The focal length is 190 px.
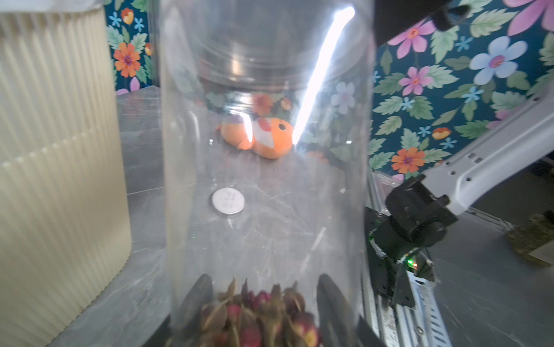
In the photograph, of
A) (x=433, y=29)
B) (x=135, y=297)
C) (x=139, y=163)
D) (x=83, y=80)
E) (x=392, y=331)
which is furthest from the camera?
(x=433, y=29)

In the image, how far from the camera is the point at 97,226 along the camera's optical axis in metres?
0.192

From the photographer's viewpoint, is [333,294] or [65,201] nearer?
[333,294]

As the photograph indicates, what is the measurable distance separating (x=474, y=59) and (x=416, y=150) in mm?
229

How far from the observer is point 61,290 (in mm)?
183

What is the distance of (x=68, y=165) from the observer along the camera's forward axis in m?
0.141

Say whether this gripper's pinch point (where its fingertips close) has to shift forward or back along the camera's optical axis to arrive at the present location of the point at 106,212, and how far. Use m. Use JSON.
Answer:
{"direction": "forward", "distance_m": 0.101}

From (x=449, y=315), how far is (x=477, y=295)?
11.5cm

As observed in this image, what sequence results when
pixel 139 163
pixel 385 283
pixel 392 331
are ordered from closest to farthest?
pixel 392 331 → pixel 385 283 → pixel 139 163

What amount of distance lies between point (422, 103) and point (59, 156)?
70.6 centimetres

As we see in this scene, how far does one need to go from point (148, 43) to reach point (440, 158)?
0.943m

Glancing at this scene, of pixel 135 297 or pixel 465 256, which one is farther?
pixel 465 256

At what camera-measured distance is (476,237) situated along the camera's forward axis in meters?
0.547

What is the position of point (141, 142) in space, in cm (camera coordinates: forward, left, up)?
(44.8, 29.2, 6.9)

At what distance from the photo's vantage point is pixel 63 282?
0.181 meters

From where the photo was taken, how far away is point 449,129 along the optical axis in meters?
0.529

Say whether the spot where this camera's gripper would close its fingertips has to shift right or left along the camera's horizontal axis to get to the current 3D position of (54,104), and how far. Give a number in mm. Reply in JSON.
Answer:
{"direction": "left", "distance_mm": 129}

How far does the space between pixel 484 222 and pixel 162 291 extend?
92.3 centimetres

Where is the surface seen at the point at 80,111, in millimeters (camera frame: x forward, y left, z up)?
(136, 132, 42)

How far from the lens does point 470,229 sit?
0.570 m

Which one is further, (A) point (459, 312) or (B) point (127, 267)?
(A) point (459, 312)

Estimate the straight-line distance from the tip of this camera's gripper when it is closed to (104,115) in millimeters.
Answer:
176

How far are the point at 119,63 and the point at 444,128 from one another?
3.050 ft

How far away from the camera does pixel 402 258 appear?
0.359 metres

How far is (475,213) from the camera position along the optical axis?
0.643 m

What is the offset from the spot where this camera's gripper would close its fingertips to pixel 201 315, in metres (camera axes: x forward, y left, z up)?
(-0.019, 0.026, -0.001)

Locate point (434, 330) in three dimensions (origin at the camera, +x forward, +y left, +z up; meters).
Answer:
(0.315, -0.272, -0.237)
